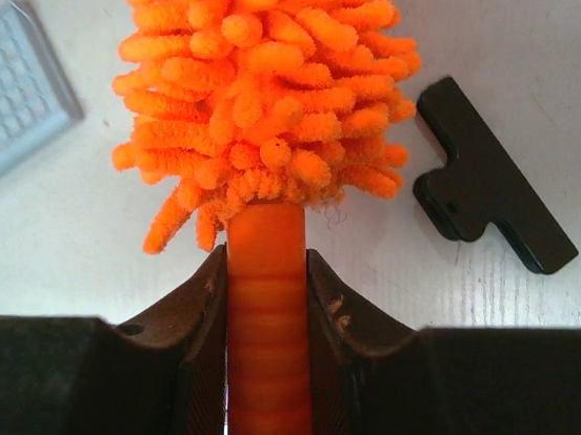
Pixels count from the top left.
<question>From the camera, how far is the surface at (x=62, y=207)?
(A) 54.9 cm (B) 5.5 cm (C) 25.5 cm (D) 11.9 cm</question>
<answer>C</answer>
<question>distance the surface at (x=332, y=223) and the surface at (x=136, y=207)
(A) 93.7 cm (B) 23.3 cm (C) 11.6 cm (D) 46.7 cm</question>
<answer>C</answer>
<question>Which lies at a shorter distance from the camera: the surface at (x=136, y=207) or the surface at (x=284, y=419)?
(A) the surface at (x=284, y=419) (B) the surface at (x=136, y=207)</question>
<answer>A</answer>
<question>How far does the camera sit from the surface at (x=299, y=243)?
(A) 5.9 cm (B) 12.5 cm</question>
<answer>B</answer>
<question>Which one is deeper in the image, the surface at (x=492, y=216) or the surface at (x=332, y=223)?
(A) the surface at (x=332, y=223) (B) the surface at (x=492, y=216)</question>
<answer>A</answer>
